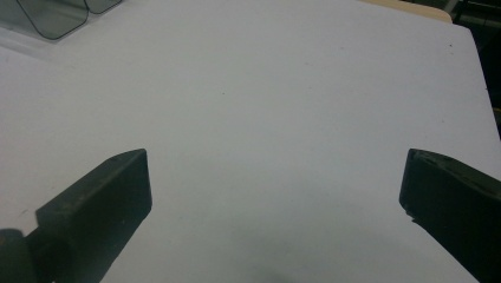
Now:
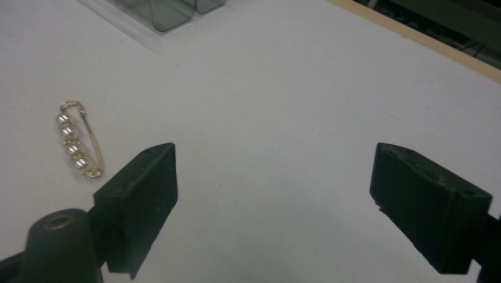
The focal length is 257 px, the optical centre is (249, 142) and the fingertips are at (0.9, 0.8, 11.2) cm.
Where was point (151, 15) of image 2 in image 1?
[33, 25]
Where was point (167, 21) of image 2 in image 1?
[57, 28]
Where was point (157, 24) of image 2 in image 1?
[46, 32]
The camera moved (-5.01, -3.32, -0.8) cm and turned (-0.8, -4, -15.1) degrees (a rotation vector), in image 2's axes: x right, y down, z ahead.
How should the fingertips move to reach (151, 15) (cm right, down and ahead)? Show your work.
In image 1: (33, 25)
Lens distortion: small
With the camera's turn undone = (33, 25) rotated by (0.8, 4, 15.1) degrees = (96, -21)
Parallax in x = 96 - 151 = -55 px
Pixels from centre = 96 - 249 = -153 px
Depth = (focal length * move right - pixels from centre * move ahead) / parallax = (257 * (-5.01) - (-153) * (-0.8)) / (-55) = (-1287.57 - 122.4) / (-55) = -1409.97 / (-55) = 25.6 cm
Right of the camera = (x - centre x) * depth / focal length = (151 - 249) * 25.6 / 257 = -9.8 cm
Down from the camera = (y - centre y) * depth / focal length = (15 - 142) * 25.6 / 257 = -12.7 cm
Offset = (right, down, depth) - fingertips = (-9.8, -12.7, 25.6) - (0.9, 0.8, 11.2) = (-10.7, -13.5, 14.4) cm
Would closing now pinch that exact spot? no
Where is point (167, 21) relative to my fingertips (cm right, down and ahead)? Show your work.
In image 1: (57, 28)
Lens distortion: small
With the camera's turn undone = (57, 28) rotated by (0.8, 4, 15.1) degrees = (117, -13)
Parallax in x = 117 - 167 = -50 px
Pixels from centre = 117 - 249 = -132 px
Depth = (focal length * move right - pixels from centre * move ahead) / parallax = (257 * (-5.01) - (-132) * (-0.8)) / (-50) = (-1287.57 - 105.6) / (-50) = -1393.17 / (-50) = 27.9 cm
Right of the camera = (x - centre x) * depth / focal length = (167 - 249) * 27.9 / 257 = -8.9 cm
Down from the camera = (y - centre y) * depth / focal length = (21 - 142) * 27.9 / 257 = -13.1 cm
Offset = (right, down, depth) - fingertips = (-8.9, -13.1, 27.9) - (0.9, 0.8, 11.2) = (-9.8, -13.9, 16.7) cm
Would closing now pinch that exact spot? no
